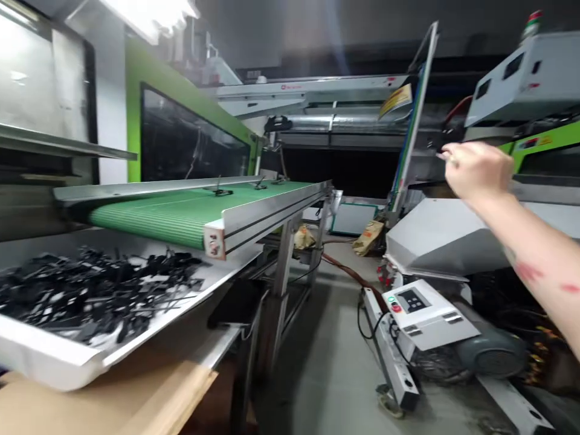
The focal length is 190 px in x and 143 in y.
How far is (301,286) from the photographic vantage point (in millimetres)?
1403

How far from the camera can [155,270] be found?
0.43 metres

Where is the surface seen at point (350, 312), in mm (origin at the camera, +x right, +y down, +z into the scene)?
(459, 952, 1460)

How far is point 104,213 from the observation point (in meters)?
0.42

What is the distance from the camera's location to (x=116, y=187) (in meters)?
0.56

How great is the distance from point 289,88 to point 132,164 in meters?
1.46

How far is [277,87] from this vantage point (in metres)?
1.50

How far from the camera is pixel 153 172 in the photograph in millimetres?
1247

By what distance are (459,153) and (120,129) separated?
35.56 inches

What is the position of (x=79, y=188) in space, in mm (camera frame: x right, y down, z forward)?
(-595, -109, 538)

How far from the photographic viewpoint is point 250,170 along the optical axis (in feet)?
5.29

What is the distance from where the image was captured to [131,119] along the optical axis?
26.80 inches

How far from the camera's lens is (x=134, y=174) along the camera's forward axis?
71.8 centimetres

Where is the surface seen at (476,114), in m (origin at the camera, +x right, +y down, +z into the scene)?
(1.398, -1.020, 1.437)
